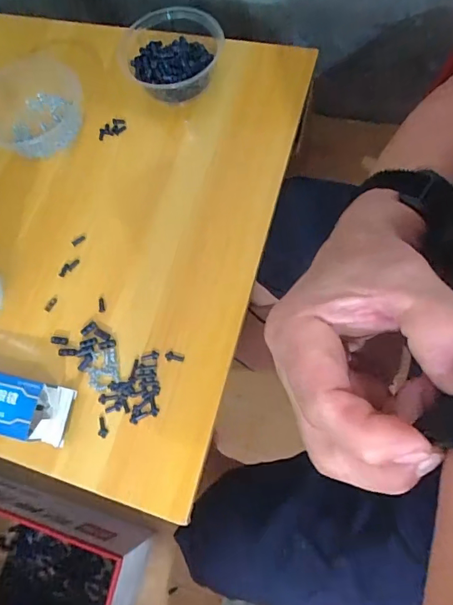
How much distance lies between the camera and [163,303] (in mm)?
492

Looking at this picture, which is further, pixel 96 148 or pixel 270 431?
pixel 270 431

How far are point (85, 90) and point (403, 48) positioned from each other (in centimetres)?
69.5

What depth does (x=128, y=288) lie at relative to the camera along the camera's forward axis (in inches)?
19.73

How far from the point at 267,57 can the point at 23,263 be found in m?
0.41

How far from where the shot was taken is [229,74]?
0.54 metres

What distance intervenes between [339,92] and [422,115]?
2.476ft

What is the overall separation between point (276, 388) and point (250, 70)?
62.3 cm

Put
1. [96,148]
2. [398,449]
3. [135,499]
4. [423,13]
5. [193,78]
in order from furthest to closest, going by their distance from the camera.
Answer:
[423,13], [96,148], [193,78], [135,499], [398,449]

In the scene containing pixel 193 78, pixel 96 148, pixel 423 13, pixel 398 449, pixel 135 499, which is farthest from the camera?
pixel 423 13

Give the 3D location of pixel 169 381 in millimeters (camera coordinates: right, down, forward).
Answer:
(-60, 80, 470)

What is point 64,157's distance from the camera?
551mm

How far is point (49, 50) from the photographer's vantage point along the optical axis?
59.8 cm

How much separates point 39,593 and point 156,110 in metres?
0.88

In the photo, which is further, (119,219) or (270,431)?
(270,431)

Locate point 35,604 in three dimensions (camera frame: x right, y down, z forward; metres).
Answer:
(-0.348, 0.542, 0.855)

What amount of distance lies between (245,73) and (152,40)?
5.05 inches

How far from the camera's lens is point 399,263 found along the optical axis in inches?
7.52

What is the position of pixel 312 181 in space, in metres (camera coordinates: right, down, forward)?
(0.108, -0.154, 0.543)

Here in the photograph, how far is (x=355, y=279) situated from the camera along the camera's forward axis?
196mm

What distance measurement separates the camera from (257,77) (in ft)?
1.85

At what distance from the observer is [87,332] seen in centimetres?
48.6

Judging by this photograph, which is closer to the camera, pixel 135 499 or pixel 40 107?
pixel 135 499
